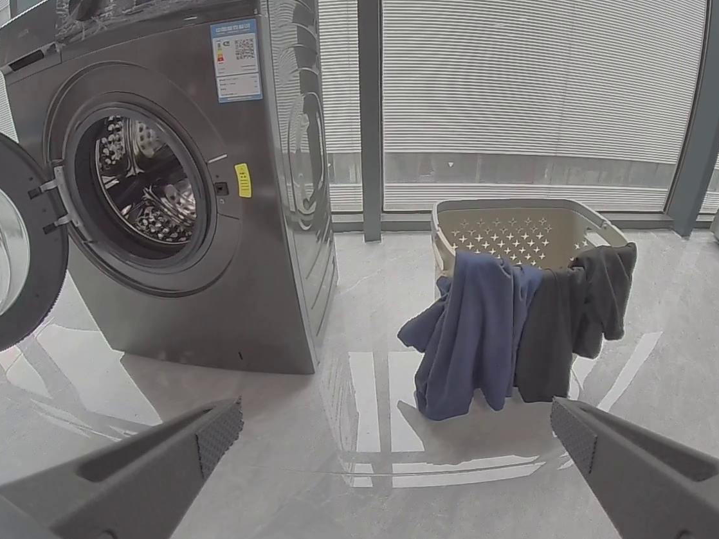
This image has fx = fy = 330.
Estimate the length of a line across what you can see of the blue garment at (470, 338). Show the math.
Real size ~ 21.6 cm
Endpoints: (406, 322), (516, 351)
Apparent size = sqrt((516 - 406)**2 + (351 - 322)**2) = 114 px
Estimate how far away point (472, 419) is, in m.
0.635
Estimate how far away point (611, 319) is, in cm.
52.1
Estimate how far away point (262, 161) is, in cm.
47.8
